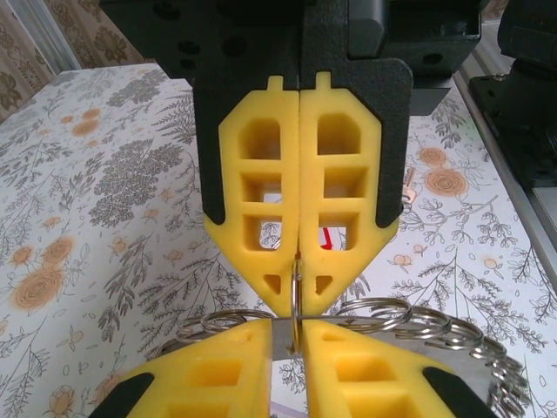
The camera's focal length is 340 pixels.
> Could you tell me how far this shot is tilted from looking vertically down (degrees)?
44
